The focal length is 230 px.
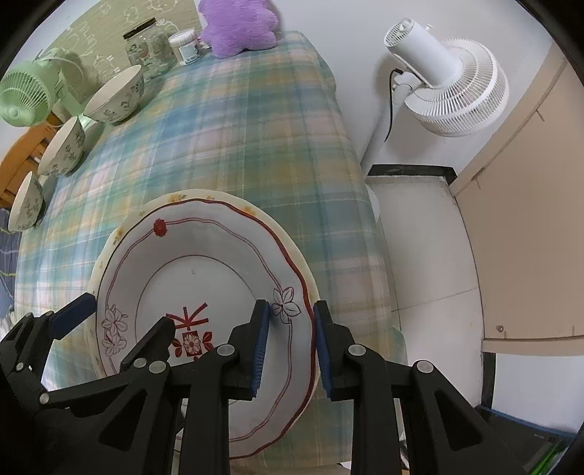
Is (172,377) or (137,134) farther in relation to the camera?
(137,134)

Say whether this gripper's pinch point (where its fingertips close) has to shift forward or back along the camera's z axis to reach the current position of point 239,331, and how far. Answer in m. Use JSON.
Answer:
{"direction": "back", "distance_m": 0.037}

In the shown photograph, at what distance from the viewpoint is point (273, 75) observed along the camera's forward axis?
0.847 feet

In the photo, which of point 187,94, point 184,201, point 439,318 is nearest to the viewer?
point 184,201

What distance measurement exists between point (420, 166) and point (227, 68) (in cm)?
100.5

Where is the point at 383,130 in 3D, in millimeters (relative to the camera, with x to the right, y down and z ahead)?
(250, -322, 506)

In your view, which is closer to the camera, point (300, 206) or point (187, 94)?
point (300, 206)

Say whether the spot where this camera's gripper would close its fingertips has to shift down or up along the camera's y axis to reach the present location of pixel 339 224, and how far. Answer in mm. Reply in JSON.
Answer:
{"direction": "up", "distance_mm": 59}

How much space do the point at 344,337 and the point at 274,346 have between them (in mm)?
53

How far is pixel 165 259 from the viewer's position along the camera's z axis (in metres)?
0.15

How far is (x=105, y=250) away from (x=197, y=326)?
112 millimetres

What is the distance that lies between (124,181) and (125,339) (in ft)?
0.65

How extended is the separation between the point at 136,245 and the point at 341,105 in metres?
0.69

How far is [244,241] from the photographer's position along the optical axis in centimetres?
13.1

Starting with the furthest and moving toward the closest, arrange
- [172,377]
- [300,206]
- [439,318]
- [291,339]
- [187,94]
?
[439,318], [187,94], [300,206], [291,339], [172,377]

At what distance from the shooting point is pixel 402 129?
69.8cm

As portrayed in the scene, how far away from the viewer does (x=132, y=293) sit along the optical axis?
0.15m

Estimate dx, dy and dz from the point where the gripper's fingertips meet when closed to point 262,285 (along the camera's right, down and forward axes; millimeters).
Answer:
(-17, -16, 2)

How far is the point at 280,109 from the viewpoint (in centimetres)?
23.2

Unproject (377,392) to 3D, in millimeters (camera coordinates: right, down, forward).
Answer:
(27, 44, 56)

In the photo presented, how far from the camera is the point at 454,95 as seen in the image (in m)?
0.27

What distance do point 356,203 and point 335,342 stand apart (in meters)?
0.14

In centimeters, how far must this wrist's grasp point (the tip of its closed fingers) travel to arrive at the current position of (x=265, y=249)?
4.0

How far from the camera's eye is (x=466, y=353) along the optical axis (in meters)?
0.75

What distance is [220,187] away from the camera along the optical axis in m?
0.20

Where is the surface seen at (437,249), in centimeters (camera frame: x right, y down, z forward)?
(69.9, -0.7, 90.3)
